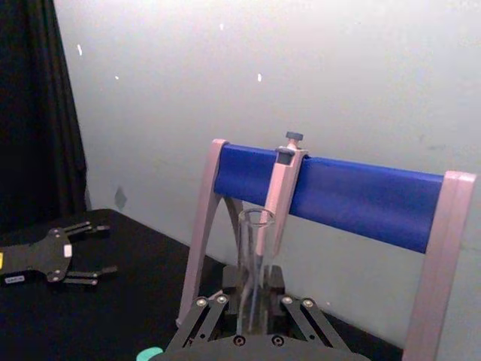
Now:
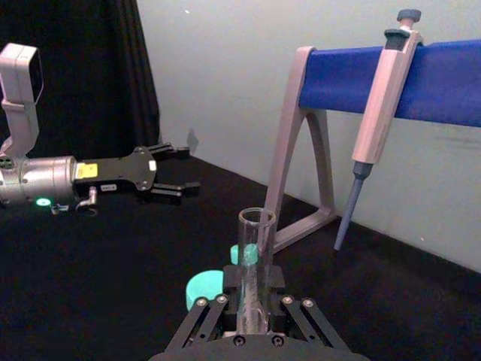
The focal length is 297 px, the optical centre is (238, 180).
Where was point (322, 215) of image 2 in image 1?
hidden
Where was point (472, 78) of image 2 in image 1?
[341, 191]
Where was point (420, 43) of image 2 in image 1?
[306, 155]
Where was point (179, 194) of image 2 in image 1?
[94, 282]
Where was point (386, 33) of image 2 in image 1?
[277, 150]
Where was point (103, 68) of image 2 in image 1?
[23, 120]
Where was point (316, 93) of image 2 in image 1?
[228, 182]
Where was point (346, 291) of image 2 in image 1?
out of view
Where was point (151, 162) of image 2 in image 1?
[66, 247]
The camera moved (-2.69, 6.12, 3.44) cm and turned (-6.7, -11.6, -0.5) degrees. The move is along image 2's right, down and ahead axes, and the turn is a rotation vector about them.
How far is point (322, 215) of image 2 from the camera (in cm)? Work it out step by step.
Same point in image 1: hidden, so can't triangulate
Depth by eye ≈ 49.4 cm
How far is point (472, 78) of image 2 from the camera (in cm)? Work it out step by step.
Same point in image 1: (341, 191)
Lens distortion: small
Corrected for the turn = (341, 191) rotated by (6.7, 11.6, 0.5) degrees = (415, 157)
Parallax in y = 157 − 78 = 79 px
Pixels from centre = 157 − 180 = -23 px
Depth = (focal length × move down − pixels from centre × move ahead) ÷ parallax = (297 × 6.12 − (-23) × 3.44) ÷ 79 = (1817.64 − (-79.12)) ÷ 79 = 1896.76 ÷ 79 = 24.0 cm
